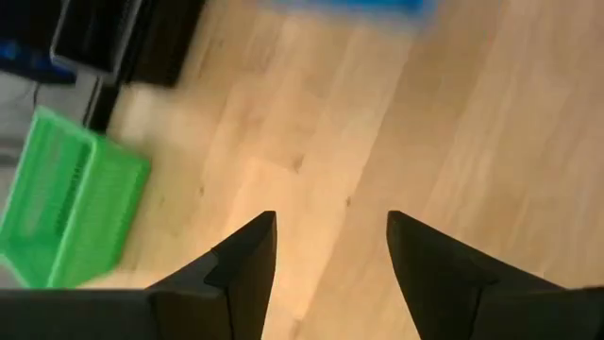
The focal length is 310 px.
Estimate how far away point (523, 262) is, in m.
0.171
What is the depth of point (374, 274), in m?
0.206
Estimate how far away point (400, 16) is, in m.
0.217
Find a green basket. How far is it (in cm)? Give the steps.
Location: (61, 164)
Opposite edges: (11, 189), (128, 228)
Apparent size = √((128 − 11)² + (228 − 189)²) = 123 px
True size ≈ 12.2 cm
Depth = focal length × true size ÷ apparent size = 310 × 12.2 ÷ 123 = 30.7 cm
